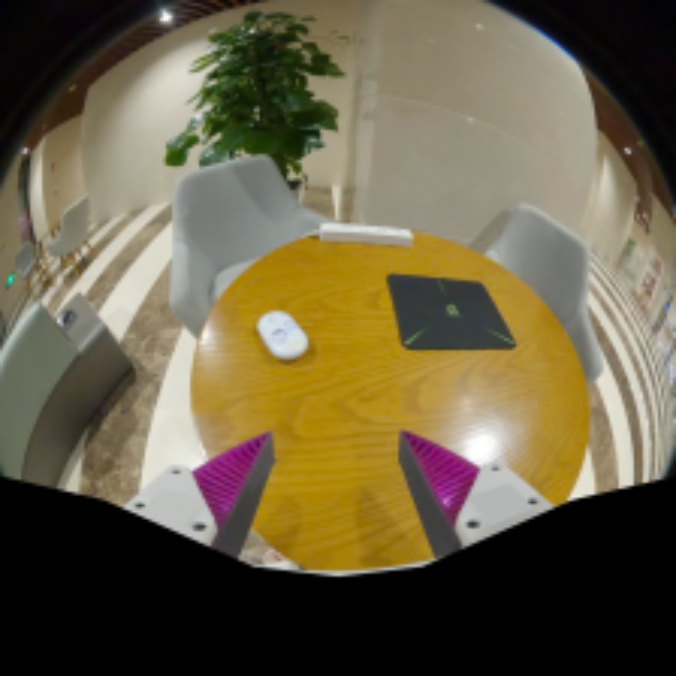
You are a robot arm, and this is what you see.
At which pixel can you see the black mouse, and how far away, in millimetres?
not in this picture
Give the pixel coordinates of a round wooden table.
(378,408)
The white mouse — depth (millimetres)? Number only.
386
